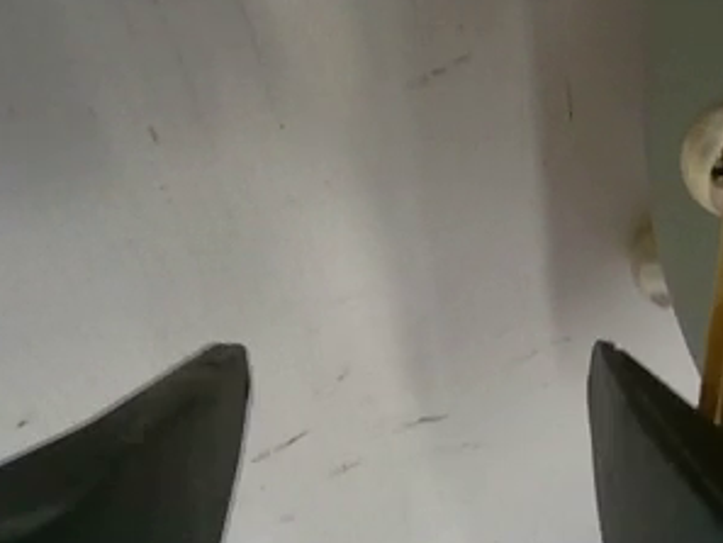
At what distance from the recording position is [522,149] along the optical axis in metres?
0.222

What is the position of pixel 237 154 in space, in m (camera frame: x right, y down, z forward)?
(-0.024, -0.023, 0.188)

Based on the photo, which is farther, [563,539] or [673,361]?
[563,539]

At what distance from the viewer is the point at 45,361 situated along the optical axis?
196 millimetres

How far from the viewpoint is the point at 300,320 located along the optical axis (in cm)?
22.1

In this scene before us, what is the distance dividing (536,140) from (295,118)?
0.207 ft

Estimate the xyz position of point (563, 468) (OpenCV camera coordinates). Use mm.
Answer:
(68, 66, 316)

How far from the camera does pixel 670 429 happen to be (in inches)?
4.00

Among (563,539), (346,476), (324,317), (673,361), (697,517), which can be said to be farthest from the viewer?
(563,539)

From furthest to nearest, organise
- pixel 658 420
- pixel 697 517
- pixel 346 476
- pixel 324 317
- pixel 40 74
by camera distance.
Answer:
pixel 346 476 > pixel 324 317 > pixel 40 74 > pixel 658 420 > pixel 697 517

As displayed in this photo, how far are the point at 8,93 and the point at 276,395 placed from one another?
9.9 centimetres

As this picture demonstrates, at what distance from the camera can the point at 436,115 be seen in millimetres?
205

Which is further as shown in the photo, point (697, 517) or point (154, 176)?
point (154, 176)

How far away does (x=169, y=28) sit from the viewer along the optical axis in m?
0.167

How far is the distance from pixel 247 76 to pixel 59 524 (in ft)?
0.371

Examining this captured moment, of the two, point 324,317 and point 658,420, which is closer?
point 658,420

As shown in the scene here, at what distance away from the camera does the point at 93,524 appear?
88mm

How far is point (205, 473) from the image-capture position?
0.125m

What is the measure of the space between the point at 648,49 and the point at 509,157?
4.0cm

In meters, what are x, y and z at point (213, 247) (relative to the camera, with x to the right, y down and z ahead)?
(-0.030, -0.005, 0.198)

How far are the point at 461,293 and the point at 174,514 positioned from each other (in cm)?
13.9

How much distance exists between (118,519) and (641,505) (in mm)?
54

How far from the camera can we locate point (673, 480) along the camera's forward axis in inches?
3.48
